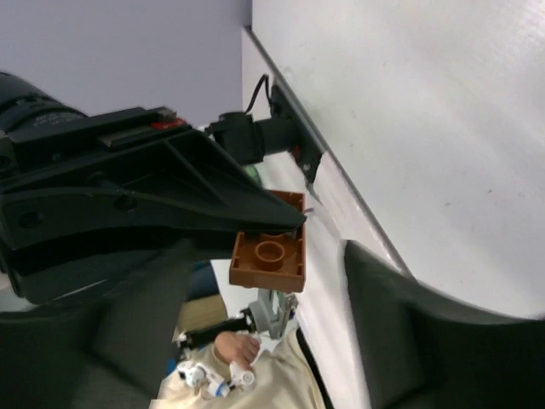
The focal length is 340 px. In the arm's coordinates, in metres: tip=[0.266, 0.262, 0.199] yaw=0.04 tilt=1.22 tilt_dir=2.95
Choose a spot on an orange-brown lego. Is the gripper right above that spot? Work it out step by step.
Orange-brown lego: at (268, 251)
Going straight down, the gripper lands at: (267, 244)
Error right in the picture ≈ -0.001 m
Error up in the picture ≈ -0.006 m
Picture right, in the arm's axes = (cos(yaw), sin(yaw)) = (cos(0.04), sin(0.04)) = (0.999, 0.040)
Picture up, in the arm's axes = (-sin(yaw), cos(yaw)) = (-0.040, 0.999)
Move = error right × picture right + error up × picture up = -0.001 × (0.999, 0.040) + (-0.006) × (-0.040, 0.999) = (-0.001, -0.006) m
Goal = tip + move = (0.266, 0.262) + (-0.001, -0.006) = (0.265, 0.256) m
Length of the move = √((-0.001)² + (-0.006)²) = 0.006 m
Lined up (within 0.02 m)? 0.006 < 0.02, so yes
